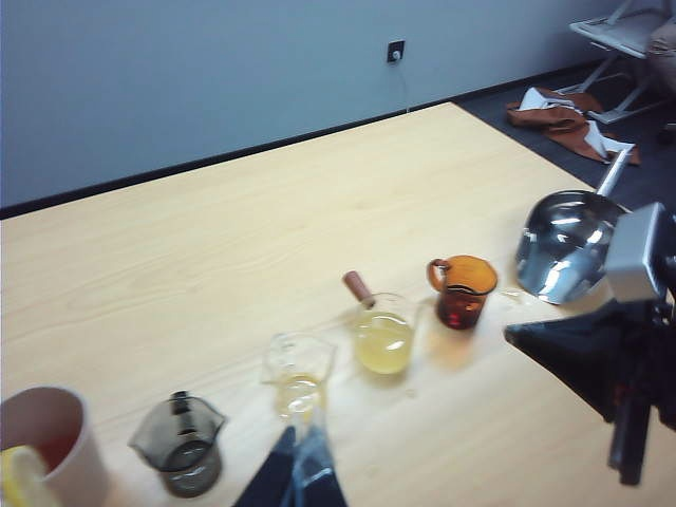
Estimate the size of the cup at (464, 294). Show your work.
Real size ≈ 7.9 cm
Endpoints: (459, 255), (469, 327)
Size in pixels = √((469 − 459)² + (327 − 255)²) = 73 px
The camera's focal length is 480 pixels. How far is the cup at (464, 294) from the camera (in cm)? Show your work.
Depth = focal length × real size / size in pixels = 480 × 7.9 / 73 = 51.9 cm
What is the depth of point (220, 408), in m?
0.440
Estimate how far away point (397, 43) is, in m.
2.232
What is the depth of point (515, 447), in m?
0.430
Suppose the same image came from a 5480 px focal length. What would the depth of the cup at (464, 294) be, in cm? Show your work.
Depth = focal length × real size / size in pixels = 5480 × 7.9 / 73 = 593.0 cm
